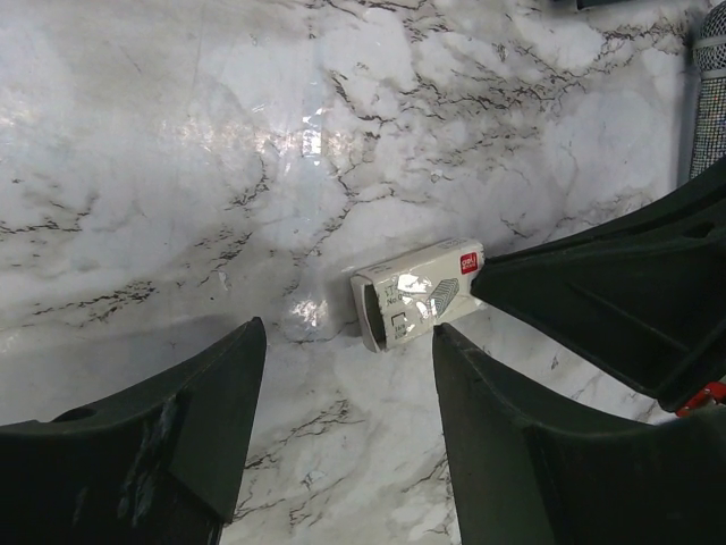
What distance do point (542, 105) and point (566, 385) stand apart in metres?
0.18

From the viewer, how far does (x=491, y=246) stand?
0.23 m

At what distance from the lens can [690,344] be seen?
6.33 inches

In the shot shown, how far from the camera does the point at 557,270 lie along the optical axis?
17.4 cm

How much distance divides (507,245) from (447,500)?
14.3 cm

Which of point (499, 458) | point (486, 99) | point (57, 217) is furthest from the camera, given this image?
point (486, 99)

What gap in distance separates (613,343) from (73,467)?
18.4 cm

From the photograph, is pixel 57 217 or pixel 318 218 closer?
pixel 57 217

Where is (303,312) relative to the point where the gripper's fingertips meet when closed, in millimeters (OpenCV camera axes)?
(-18, -5, 22)

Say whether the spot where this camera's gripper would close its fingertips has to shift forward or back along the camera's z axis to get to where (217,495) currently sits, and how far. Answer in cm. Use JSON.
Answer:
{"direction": "back", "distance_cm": 5.0}

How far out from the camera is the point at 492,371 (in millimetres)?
99

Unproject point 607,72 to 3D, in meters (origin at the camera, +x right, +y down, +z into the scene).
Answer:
(0.140, -0.119, 0.255)

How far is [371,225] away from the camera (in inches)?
7.16

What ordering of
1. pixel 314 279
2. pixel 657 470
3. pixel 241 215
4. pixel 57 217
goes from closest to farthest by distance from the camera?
pixel 657 470
pixel 57 217
pixel 241 215
pixel 314 279

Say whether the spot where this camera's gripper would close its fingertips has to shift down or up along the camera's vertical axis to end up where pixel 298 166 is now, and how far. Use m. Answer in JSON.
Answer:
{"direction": "up", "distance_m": 0.059}

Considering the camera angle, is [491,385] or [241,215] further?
[241,215]

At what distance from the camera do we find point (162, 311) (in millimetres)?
142

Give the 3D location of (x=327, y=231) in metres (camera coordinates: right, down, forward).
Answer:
(-0.015, -0.018, 0.171)

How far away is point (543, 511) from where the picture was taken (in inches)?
2.41

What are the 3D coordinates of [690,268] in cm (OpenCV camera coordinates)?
(11.5, -0.3, 15.6)

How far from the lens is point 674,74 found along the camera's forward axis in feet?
0.98

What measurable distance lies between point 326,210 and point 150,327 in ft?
0.24

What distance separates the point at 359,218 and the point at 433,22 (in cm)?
8.7

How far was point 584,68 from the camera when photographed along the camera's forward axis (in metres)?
0.24

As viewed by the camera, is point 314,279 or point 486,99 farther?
point 486,99

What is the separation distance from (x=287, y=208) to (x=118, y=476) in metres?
0.11

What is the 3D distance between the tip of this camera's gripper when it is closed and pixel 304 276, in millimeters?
32
